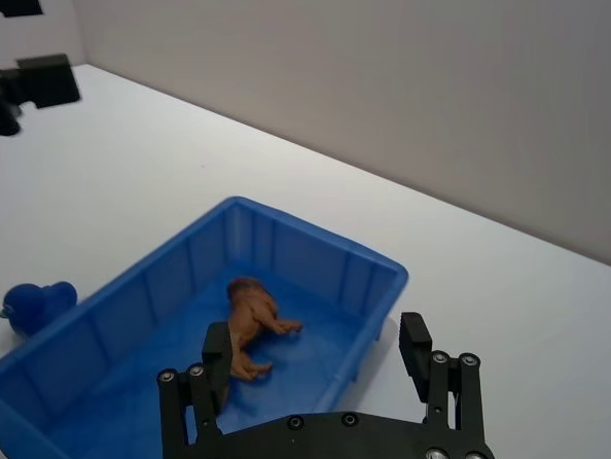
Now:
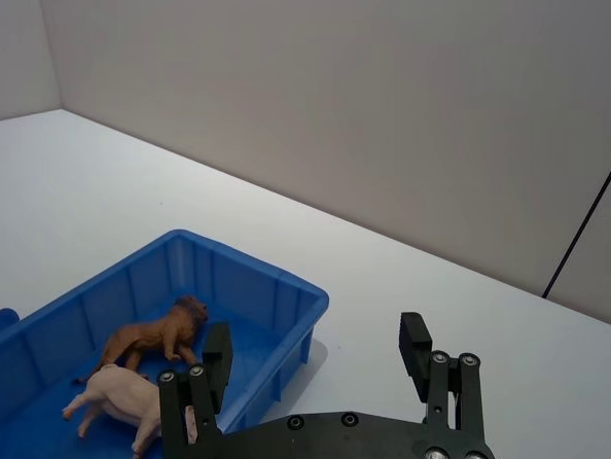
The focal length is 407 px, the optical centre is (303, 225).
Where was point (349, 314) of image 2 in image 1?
[415, 287]
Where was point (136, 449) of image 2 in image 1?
hidden
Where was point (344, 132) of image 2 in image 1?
[403, 87]
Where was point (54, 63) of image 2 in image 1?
[78, 14]
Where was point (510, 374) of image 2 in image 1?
[595, 354]
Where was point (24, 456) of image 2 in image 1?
[99, 437]
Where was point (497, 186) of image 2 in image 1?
[580, 148]
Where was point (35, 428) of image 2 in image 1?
[106, 408]
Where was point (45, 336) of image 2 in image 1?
[110, 314]
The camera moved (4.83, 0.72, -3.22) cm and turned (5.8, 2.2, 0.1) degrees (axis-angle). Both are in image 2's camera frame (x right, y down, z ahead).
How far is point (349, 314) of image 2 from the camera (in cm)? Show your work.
Match in image 1: (415, 287)
Lens distortion: small
With the camera's turn undone = (415, 287) rotated by (-5.8, -2.2, -0.1) degrees = (401, 329)
Parallax in x = 401 − 349 = 52 px
Pixels from centre = 401 − 303 = 98 px
Depth = (focal length × move right − pixels from centre × move ahead) / parallax = (407 × 4.83 − 98 × (-3.22)) / 52 = (1965.81 − (-315.56)) / 52 = 2281.37 / 52 = 43.9 cm
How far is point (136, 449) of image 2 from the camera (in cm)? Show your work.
Match in image 1: hidden, so can't triangulate
Depth ≈ 27.0 cm
